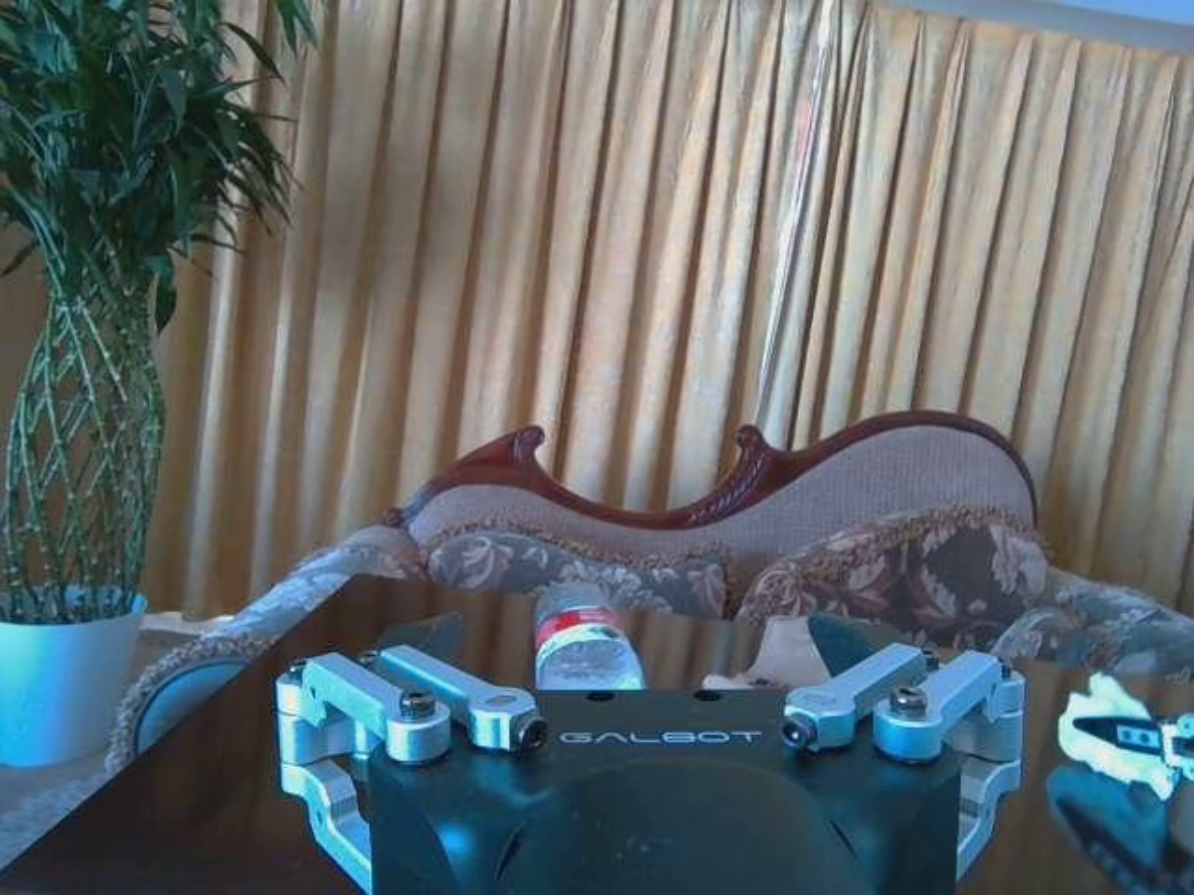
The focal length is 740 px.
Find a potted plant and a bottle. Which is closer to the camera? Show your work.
Potted plant: at (135, 144), depth ~ 155.7 cm
Bottle: at (583, 647), depth ~ 47.2 cm
Comparison: 47.2 < 155.7
Answer: bottle
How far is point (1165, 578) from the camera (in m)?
2.533
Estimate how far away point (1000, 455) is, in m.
1.895
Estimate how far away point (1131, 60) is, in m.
2.412
